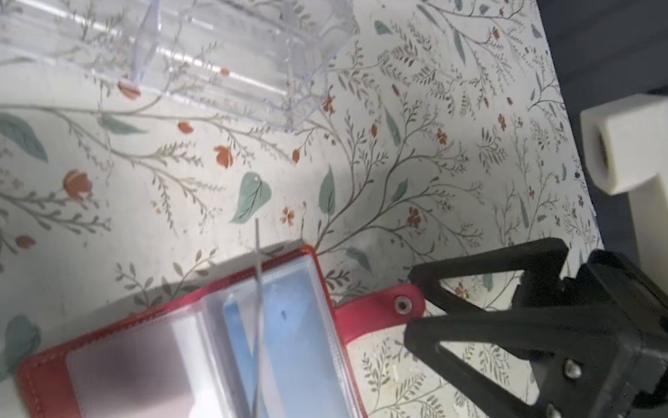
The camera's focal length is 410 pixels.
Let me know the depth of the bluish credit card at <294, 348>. About 199mm.
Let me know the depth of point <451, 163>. About 388mm.
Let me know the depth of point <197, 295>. About 181mm.
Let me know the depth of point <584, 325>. About 170mm.
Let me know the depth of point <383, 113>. About 331mm.
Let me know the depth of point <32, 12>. About 160mm.
